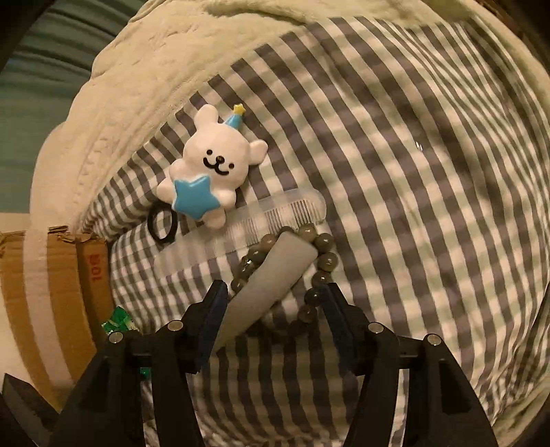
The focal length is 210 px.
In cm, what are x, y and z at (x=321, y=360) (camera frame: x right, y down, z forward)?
(3.0, 8.3, 11.8)

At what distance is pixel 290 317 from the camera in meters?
0.128

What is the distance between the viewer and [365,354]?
6.5cm

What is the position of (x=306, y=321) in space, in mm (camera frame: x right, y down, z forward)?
(19, 55, 123)

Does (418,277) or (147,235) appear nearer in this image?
(418,277)

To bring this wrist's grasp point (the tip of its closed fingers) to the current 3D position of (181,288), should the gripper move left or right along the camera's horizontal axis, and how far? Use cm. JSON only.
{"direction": "left", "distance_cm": 7.8}

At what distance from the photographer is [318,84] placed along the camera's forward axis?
10.5 centimetres

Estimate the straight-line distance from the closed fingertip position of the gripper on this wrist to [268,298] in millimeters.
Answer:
10

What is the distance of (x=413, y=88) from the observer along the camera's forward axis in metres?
0.081

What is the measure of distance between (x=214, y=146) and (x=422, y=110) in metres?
0.124

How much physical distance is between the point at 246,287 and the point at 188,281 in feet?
0.197

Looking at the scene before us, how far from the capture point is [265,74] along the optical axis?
0.108 metres

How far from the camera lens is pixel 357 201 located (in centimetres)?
11.1

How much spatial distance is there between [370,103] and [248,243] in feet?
0.392

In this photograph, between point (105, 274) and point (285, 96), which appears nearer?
point (285, 96)

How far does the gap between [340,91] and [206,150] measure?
0.089 metres

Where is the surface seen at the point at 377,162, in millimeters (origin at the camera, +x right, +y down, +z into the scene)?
(58, -40, 104)

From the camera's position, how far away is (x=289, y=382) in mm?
123

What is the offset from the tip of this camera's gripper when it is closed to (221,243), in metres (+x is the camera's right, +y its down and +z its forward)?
(-0.039, -0.029, 0.015)

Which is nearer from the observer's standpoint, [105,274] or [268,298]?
[268,298]

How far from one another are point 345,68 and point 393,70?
3.0cm

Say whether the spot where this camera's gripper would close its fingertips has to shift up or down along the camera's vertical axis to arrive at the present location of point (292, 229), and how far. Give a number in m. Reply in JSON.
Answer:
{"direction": "up", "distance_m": 0.039}

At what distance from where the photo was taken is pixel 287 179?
127 mm

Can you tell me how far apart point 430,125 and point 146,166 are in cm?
21.5

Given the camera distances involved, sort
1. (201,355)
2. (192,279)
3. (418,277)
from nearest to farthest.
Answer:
(201,355) → (418,277) → (192,279)

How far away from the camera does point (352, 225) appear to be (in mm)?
113

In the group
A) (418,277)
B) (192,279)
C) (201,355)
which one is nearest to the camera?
(201,355)
